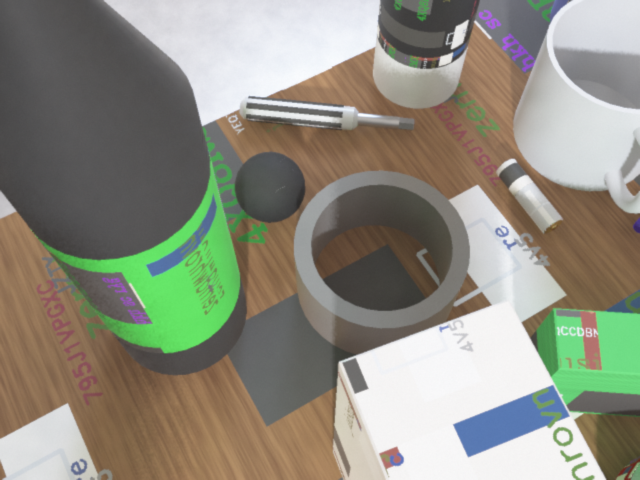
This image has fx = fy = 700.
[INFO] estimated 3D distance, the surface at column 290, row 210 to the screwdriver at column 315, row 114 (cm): 7.9
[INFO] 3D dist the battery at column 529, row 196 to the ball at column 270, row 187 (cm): 15.9
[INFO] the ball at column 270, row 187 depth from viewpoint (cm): 40.4
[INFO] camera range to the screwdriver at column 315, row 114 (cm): 45.9
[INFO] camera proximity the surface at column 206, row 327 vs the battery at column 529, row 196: surface at column 206, row 327
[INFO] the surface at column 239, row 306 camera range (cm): 38.3
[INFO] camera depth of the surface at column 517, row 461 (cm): 21.9
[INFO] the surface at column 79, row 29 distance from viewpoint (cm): 19.8
